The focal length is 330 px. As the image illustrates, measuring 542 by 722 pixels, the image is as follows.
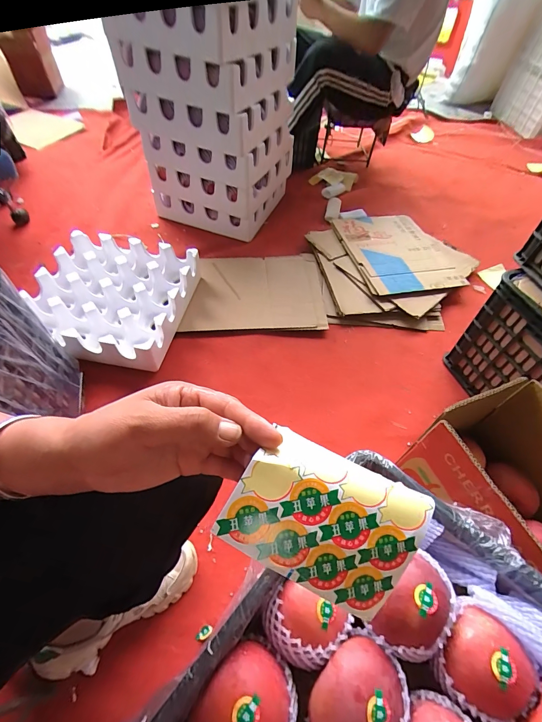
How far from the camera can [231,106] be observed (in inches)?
44.82

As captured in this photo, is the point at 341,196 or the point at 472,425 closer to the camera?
the point at 472,425

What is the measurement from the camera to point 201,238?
1.472 m

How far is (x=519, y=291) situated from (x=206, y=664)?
81.9cm

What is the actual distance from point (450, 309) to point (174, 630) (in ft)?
3.723

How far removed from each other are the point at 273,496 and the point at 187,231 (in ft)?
4.866

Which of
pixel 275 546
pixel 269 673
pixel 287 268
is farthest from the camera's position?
pixel 287 268

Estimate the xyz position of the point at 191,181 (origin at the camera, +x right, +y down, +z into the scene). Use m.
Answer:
(-0.323, -0.726, 1.340)

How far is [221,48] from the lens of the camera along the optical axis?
109.7cm

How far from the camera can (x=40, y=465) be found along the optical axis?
23.3 centimetres

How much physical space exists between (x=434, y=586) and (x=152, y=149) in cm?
157.8

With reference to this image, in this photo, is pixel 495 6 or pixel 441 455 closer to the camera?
pixel 441 455

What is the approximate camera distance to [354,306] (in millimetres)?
1077

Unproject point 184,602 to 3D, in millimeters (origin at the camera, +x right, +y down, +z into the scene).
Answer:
(-155, 433, 595)

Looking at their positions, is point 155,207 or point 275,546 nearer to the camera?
point 275,546

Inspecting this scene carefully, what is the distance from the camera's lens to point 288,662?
14.07 inches

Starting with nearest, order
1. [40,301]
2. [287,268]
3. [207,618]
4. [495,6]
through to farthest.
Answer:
[207,618], [40,301], [287,268], [495,6]

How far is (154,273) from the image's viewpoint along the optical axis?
1.091 meters

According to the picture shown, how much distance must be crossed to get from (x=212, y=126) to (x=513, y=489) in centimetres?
135.8

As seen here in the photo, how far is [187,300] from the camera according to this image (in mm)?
1063

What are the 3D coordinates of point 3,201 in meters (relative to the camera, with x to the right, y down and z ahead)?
(-1.128, -0.672, 1.398)

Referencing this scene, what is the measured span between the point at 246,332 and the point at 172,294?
0.803 feet

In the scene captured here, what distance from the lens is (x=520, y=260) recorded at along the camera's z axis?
0.753 meters
